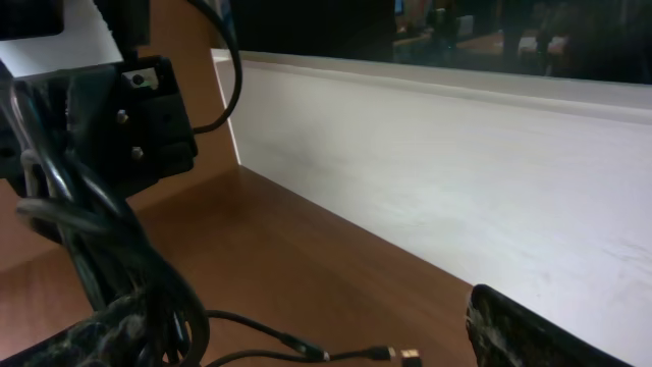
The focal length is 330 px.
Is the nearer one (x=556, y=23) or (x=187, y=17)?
(x=556, y=23)

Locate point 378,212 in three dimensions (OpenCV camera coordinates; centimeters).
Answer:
(12.7, 7.0, 76.1)

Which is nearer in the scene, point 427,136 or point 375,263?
point 427,136

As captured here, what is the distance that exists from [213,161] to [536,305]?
3.249ft

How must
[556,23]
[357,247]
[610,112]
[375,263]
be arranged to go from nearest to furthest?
[610,112]
[556,23]
[375,263]
[357,247]

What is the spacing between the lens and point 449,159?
22.24 inches

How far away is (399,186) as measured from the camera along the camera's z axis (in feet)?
2.223

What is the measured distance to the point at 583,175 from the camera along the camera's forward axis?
16.83 inches

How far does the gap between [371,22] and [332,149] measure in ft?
0.933

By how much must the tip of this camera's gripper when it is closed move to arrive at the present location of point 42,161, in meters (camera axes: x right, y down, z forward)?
(-0.102, -0.042, 0.025)

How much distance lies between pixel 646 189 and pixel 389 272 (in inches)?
17.07

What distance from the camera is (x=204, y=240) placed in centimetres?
85.4

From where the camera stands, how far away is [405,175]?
0.654 metres

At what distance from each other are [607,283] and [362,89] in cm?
49.5

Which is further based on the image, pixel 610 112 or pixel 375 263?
pixel 375 263

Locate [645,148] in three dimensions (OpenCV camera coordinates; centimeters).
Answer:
(36.7, -3.8, 37.3)

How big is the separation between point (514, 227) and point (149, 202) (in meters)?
0.995

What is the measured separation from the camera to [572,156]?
1.406 ft

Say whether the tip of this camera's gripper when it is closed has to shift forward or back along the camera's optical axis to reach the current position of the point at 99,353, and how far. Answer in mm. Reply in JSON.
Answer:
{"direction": "back", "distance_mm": 32}

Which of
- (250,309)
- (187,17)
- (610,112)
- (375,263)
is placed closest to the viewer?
(610,112)

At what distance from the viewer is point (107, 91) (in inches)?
6.31

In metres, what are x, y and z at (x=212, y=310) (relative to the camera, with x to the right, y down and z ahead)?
(-0.220, 0.255, 0.654)

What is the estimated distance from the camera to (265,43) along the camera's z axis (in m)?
0.912

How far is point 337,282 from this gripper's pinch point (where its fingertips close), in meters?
0.618

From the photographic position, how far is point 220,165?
3.837ft

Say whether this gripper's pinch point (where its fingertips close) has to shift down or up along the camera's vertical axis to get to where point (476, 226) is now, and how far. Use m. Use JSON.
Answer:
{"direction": "down", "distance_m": 0.045}

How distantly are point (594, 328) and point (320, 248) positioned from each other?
1.686 feet
